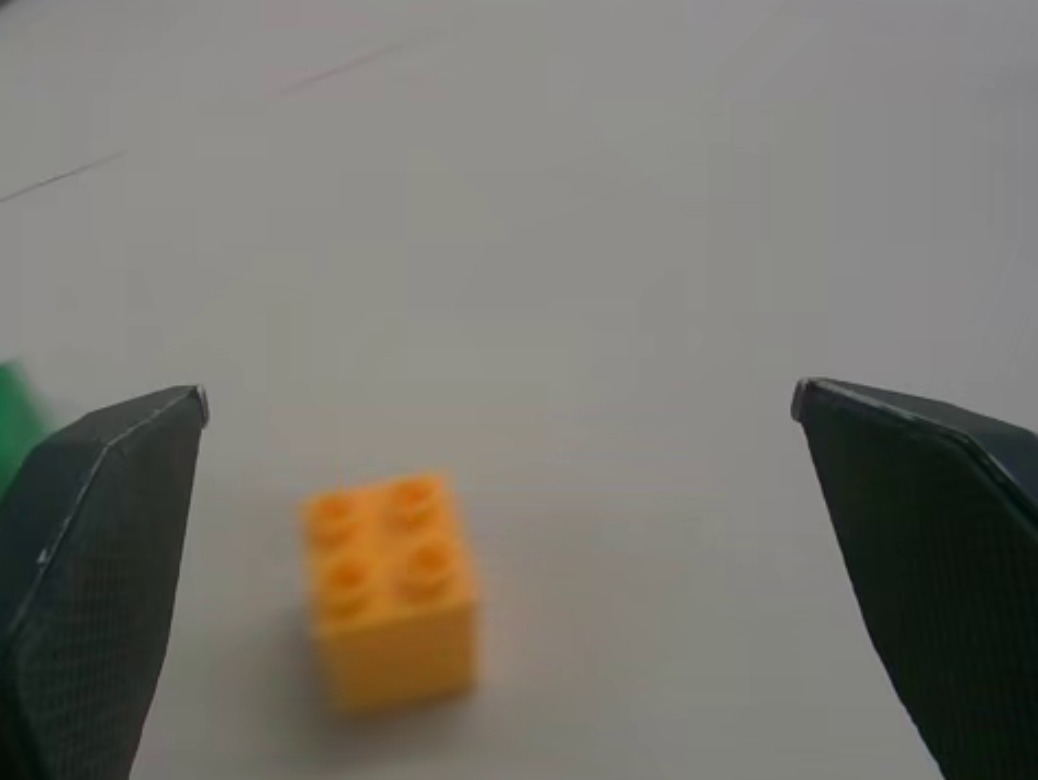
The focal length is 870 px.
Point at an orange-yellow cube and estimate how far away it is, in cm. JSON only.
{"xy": [386, 544], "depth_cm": 15.5}
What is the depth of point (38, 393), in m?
0.232
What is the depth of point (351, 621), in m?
0.147
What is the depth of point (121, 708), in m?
0.071
